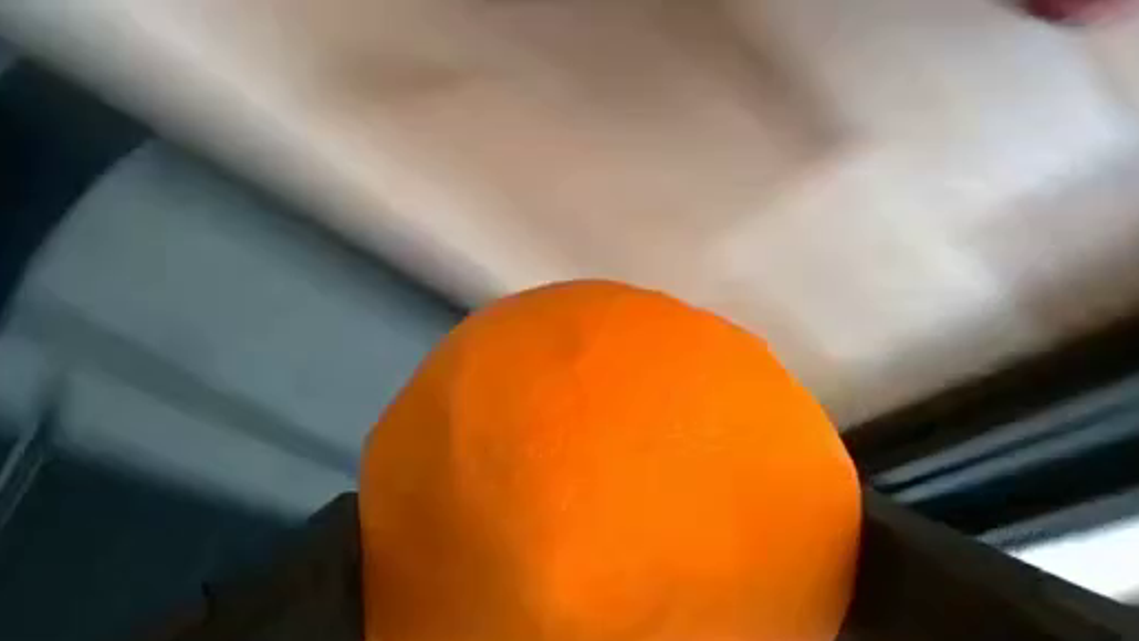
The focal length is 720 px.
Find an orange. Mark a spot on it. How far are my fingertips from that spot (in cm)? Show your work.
Where the fingertips would meet: pixel (603, 515), depth ≈ 10.9 cm
Orange: pixel (611, 529), depth ≈ 7.7 cm
Forward = object depth - fingertip depth = 7.7 - 10.9 = -3.2 cm
Right of the fingertips ≈ -0.2 cm
Down from the fingertips ≈ -0.4 cm
Straight-line distance = sqrt(forward^2 + right^2 + down^2) = sqrt((-3.2)^2 + (-0.2)^2 + (-0.4)^2) = 3.2 cm
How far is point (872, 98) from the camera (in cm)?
14.2
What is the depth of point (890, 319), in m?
0.191
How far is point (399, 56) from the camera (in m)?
0.146
